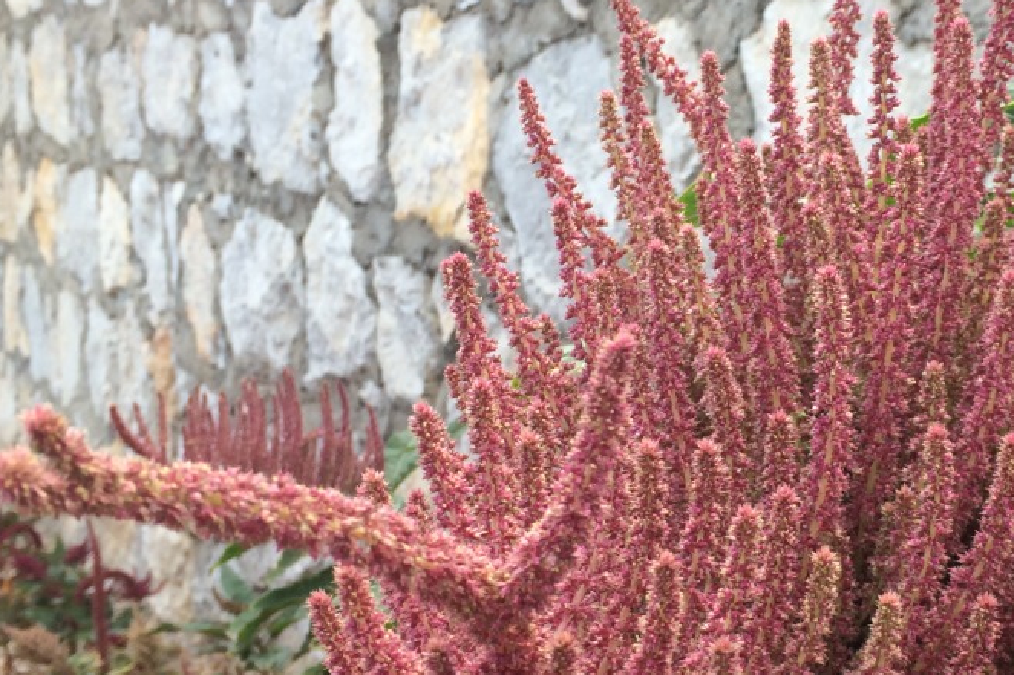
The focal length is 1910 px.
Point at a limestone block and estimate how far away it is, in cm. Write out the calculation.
Position in the image: (575, 144)
Edges: (532, 302), (573, 37)
Size in pixels = sqrt((573 - 532)^2 + (302 - 37)^2) = 268 px
Real size ≈ 24.9 cm
Depth = focal length * real size / size in pixels = 1910 * 24.9 / 268 = 177.5 cm
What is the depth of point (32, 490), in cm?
60.2
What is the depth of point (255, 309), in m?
2.38
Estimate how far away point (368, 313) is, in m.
2.10
